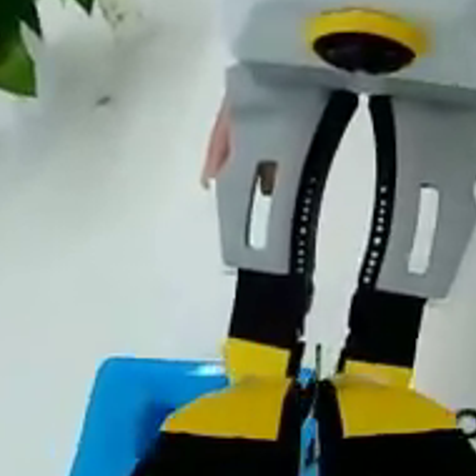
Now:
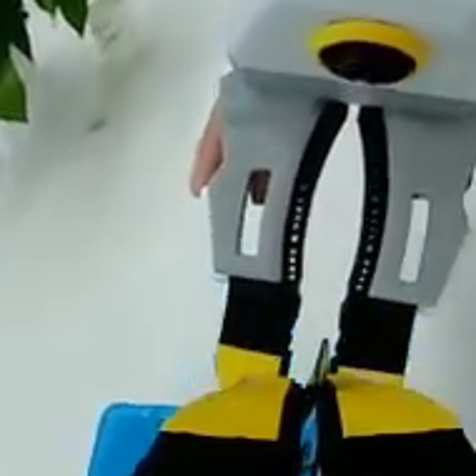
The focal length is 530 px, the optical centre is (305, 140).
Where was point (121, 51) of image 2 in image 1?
[129, 29]
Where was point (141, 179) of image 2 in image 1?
[145, 153]
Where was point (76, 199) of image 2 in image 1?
[81, 172]
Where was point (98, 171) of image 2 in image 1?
[104, 145]
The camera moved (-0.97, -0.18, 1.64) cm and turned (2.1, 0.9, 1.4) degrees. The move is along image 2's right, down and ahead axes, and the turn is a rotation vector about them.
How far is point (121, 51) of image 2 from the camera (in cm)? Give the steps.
Same point in image 1: (129, 29)
Lens distortion: too large to triangulate
Estimated depth ~ 70.5 cm
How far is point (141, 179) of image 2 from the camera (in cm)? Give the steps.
Same point in image 1: (145, 153)
Lens distortion: too large to triangulate
Estimated depth ~ 48.5 cm
